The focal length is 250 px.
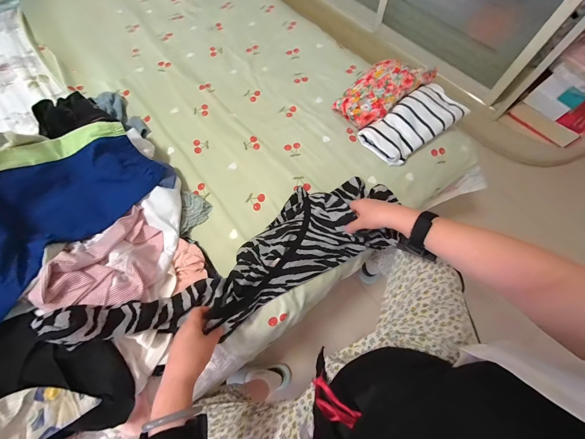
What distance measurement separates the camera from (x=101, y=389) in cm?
41.1

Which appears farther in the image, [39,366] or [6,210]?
[6,210]

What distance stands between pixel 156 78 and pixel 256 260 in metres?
0.691

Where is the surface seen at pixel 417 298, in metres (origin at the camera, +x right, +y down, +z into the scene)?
(0.262, 0.166, 0.529)

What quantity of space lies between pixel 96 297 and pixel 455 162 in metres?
0.898

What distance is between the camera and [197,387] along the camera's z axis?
0.506 meters

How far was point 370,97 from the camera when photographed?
2.232 ft

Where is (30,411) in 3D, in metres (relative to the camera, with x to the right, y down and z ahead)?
(-0.378, 0.277, 0.365)

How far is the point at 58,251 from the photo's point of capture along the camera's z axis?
42.2 centimetres

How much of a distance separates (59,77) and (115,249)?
0.764 meters

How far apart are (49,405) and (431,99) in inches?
40.35

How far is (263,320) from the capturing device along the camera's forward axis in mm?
542

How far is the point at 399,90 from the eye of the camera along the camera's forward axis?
685mm

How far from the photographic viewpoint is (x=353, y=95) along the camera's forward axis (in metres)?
0.693

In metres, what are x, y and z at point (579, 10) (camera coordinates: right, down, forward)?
(1.253, -0.910, 1.103)

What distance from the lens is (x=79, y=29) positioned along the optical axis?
3.034 feet

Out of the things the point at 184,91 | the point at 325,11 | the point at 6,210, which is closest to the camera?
the point at 6,210

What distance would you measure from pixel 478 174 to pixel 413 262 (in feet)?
1.461

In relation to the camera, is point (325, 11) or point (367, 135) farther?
point (325, 11)

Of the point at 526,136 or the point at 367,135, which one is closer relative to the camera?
the point at 367,135

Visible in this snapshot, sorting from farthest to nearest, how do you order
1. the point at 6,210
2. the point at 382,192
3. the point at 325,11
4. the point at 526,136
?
the point at 325,11 > the point at 526,136 > the point at 382,192 > the point at 6,210

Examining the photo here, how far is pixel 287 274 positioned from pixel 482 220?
3.632 feet

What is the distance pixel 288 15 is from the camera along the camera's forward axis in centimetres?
93.9
